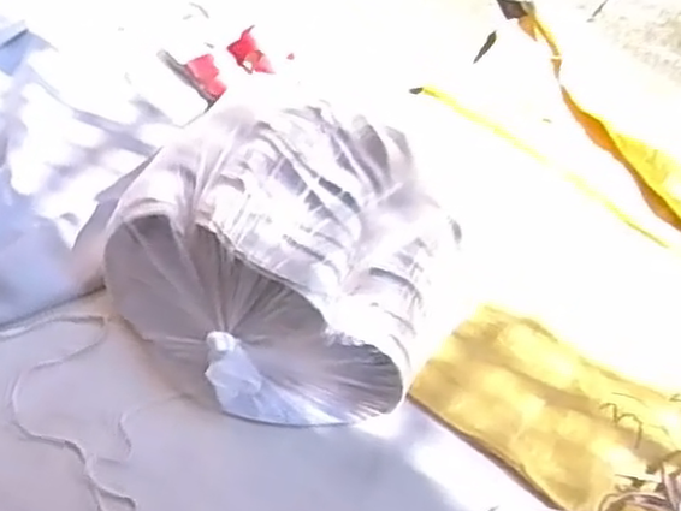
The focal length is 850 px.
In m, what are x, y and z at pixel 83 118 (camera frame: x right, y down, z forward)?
(-0.434, -0.232, 1.394)

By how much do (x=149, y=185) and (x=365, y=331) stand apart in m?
0.338

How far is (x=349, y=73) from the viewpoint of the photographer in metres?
1.561

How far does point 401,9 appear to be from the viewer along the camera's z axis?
1.813m

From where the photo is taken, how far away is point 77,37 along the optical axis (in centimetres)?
152.6

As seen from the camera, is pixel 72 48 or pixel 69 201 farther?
pixel 72 48

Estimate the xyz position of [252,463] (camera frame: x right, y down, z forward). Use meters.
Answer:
(-0.105, 0.244, 1.001)

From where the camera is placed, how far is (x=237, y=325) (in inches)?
40.16

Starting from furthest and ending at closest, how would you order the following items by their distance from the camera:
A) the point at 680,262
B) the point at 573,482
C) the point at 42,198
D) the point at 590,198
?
1. the point at 590,198
2. the point at 680,262
3. the point at 42,198
4. the point at 573,482

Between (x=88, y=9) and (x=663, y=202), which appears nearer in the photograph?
(x=663, y=202)

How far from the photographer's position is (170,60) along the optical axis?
5.008 ft

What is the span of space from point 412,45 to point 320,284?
90.8 cm

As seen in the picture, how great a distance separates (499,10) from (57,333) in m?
1.232

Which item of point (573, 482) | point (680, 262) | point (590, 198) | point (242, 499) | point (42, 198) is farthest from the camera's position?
point (590, 198)

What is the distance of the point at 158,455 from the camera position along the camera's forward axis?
1002 millimetres

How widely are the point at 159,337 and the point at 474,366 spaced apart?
41.3cm

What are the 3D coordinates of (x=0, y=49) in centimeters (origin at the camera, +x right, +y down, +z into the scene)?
(-61.3, -37.1, 147.1)

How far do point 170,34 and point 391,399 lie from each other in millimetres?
912

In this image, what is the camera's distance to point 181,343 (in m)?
1.079

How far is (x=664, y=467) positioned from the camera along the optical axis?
1095mm

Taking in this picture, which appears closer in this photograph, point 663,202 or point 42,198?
point 42,198

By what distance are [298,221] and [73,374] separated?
35.5cm

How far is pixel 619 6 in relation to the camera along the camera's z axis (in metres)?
1.931
